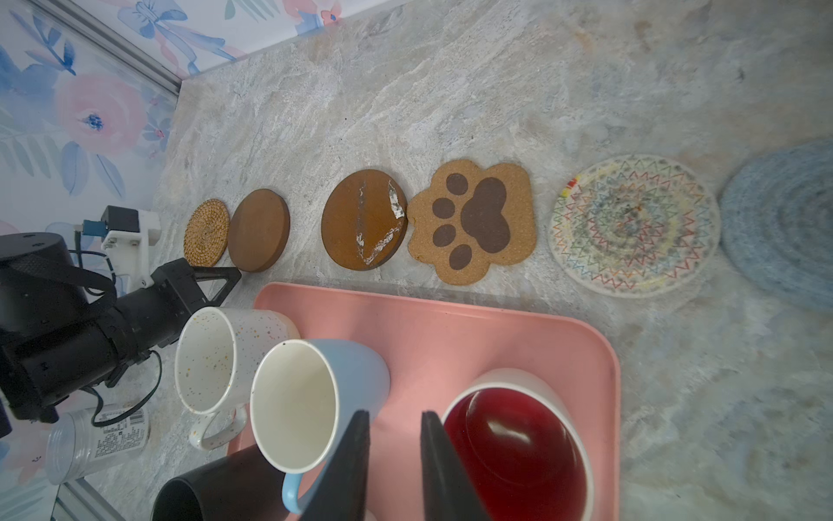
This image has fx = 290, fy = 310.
From the camera's view, which way, right or left, would the gripper need to slide to meet the speckled cream mug?
Left

To blur out the speckled cream mug for privacy, which half of the image can stay sharp, left or right?
Right

